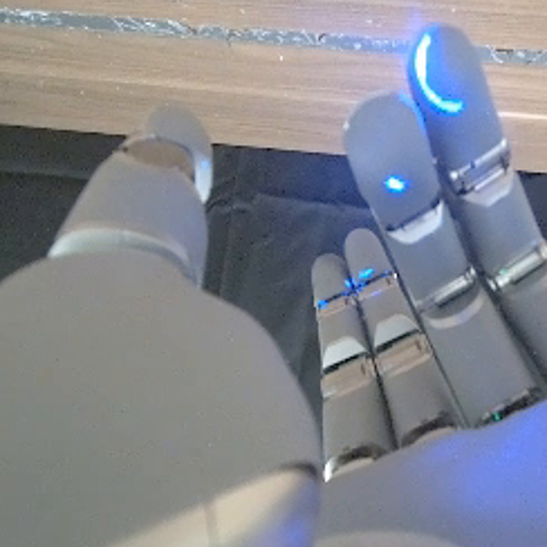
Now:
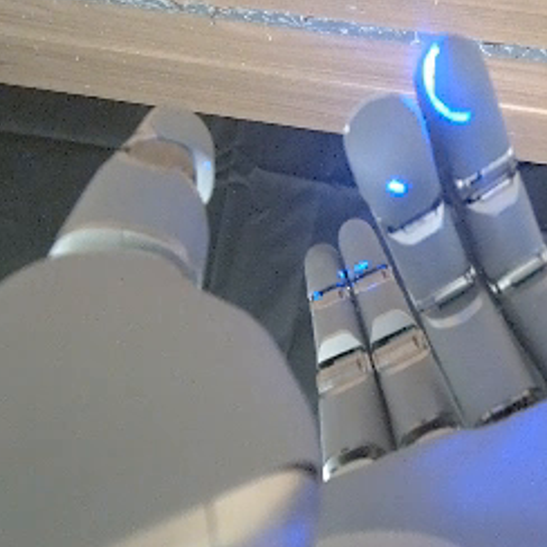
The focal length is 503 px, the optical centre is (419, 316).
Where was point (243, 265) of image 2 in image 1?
[251, 290]
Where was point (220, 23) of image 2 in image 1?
[233, 46]
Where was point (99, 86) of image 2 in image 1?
[102, 120]
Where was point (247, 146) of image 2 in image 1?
[251, 173]
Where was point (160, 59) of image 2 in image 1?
[167, 88]
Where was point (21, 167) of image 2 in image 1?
[21, 206]
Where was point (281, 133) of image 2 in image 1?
[283, 158]
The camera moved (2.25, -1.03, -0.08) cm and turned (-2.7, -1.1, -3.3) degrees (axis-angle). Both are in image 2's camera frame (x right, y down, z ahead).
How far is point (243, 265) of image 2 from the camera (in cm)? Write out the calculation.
Match in image 1: (251, 290)
Lens distortion: small
With the camera's turn undone = (251, 290) rotated by (2.7, 1.1, 3.3) degrees = (263, 257)
Shift in x = 263 - 243 = 20 px
Pixels from centre = 263 - 419 = -156 px
Depth = (focal length * move right - pixels from centre * move ahead) / shift = (503 * 2.25 - (-156) * (-0.08)) / 20 = (1131.75 - 12.48) / 20 = 1119.27 / 20 = 56.0 cm
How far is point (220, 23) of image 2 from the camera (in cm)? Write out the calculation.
Match in image 1: (233, 46)
Lens distortion: small, but non-square pixels can throw off triangulation
Estimated depth ~ 31.8 cm
